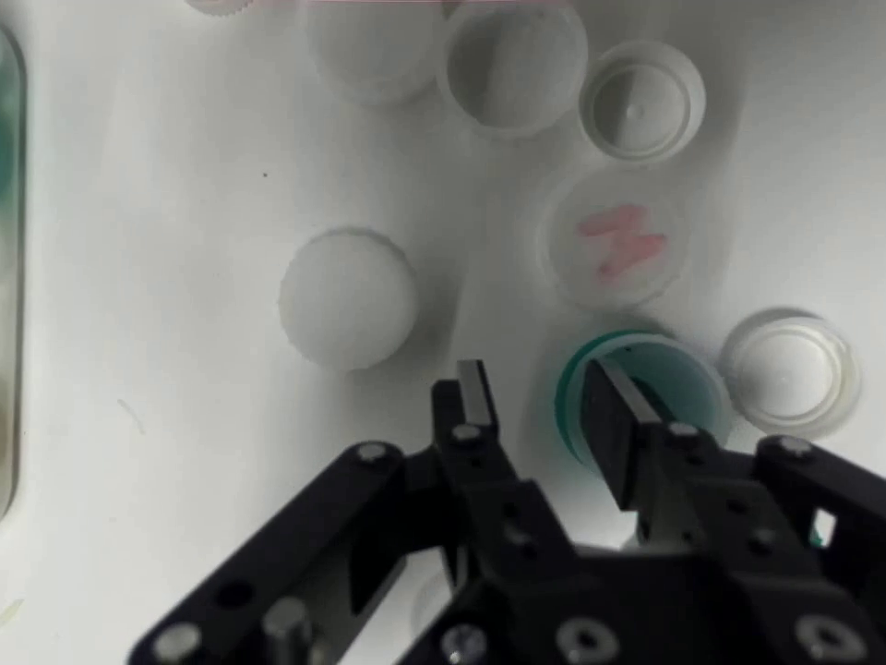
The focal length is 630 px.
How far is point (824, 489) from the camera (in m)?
0.11
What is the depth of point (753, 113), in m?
0.17
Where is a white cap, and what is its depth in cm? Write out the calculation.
Location: (642, 100)
Endpoints: (620, 159), (667, 45)
Apparent size = √((667 − 620)² + (159 − 45)²) = 123 px
Real size ≈ 3.3 cm
Depth = focal length × real size / apparent size = 630 × 3.3 / 123 = 16.9 cm
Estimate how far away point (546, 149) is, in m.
0.18
